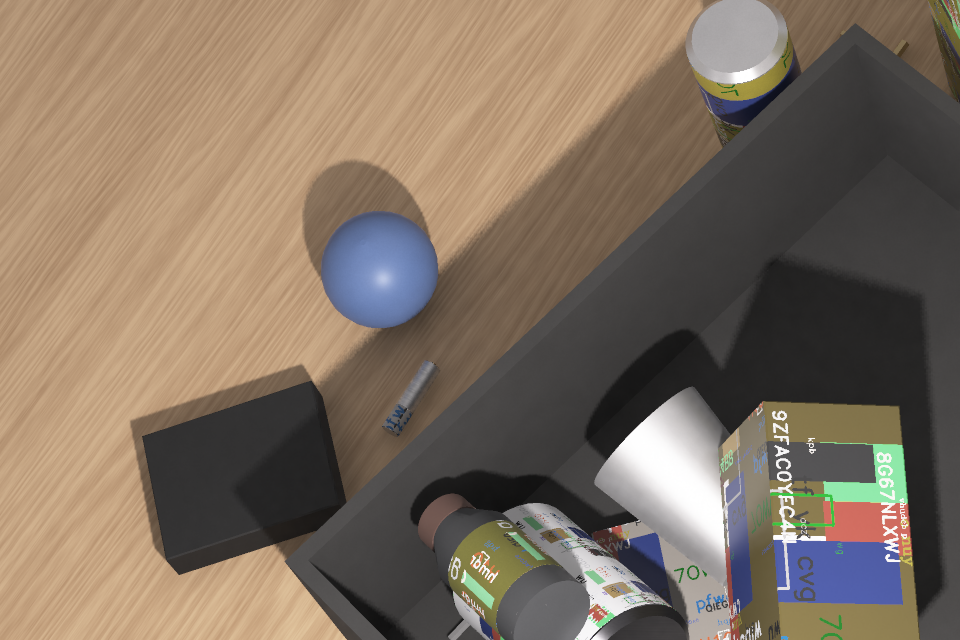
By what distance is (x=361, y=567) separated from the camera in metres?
1.647

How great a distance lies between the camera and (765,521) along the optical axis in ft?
5.047

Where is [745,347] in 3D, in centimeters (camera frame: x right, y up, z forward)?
(14.1, -1.5, 173.0)

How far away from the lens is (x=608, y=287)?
164.2 centimetres

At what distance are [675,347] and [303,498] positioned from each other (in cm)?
21.4

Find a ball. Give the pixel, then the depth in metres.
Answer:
(379, 269), 1.743 metres

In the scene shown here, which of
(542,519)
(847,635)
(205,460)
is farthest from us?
(205,460)

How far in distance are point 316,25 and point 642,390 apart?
1.056 feet

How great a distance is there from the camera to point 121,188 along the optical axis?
1.881m

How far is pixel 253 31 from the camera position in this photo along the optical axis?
1.907m

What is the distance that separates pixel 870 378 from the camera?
5.589 ft

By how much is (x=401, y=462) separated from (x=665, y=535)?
137 mm

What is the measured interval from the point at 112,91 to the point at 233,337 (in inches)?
7.50

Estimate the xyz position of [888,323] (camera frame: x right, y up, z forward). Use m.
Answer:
(0.215, -0.002, 1.715)

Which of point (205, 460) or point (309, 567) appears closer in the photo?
point (309, 567)

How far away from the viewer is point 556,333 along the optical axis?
1.635 m

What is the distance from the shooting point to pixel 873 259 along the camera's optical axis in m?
1.734

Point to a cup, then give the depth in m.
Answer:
(675, 479), 1.611 m

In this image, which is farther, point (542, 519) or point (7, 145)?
point (7, 145)
